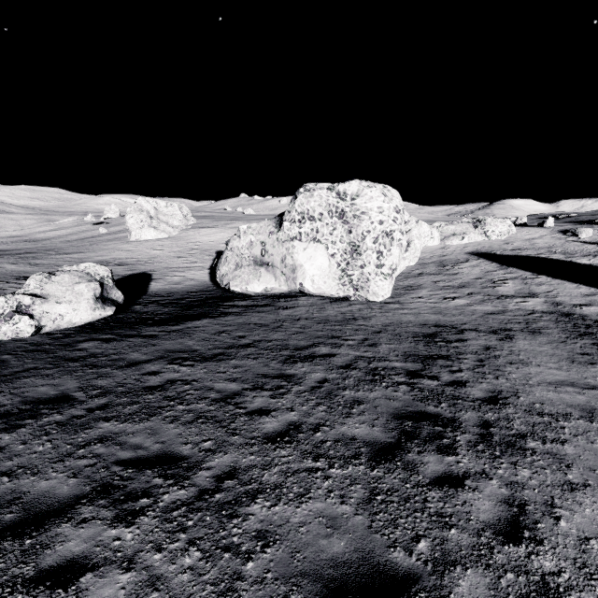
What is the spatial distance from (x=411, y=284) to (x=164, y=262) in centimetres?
3203

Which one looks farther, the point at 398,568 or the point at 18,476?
the point at 18,476

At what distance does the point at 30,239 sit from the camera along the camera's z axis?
75500mm

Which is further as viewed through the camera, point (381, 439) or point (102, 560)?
point (381, 439)

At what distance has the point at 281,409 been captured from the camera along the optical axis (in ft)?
24.2

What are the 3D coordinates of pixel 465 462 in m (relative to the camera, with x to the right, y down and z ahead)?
(3.21, 3.15, 5.75)

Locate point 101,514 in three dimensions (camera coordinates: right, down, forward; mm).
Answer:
(-2987, 3255, 4520)

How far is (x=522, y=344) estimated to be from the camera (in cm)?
1205

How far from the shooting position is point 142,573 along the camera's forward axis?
12.3 feet

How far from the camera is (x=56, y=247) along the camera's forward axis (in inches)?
2076

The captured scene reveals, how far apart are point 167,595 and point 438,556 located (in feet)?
11.4

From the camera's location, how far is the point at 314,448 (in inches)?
239

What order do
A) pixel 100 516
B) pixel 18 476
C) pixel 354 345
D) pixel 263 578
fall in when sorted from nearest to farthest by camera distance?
1. pixel 263 578
2. pixel 100 516
3. pixel 18 476
4. pixel 354 345

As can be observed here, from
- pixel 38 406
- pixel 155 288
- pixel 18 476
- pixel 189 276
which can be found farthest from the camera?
pixel 189 276

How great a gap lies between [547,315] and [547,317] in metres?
0.34

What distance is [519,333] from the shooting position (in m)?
13.2

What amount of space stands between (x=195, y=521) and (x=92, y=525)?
1.48 m

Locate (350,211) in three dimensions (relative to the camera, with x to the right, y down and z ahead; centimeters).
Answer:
(298, -502, 1719)

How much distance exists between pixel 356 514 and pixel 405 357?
6831 millimetres

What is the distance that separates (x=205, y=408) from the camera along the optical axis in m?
7.37

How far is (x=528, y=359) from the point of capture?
34.9 ft

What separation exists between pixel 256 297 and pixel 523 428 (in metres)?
17.3
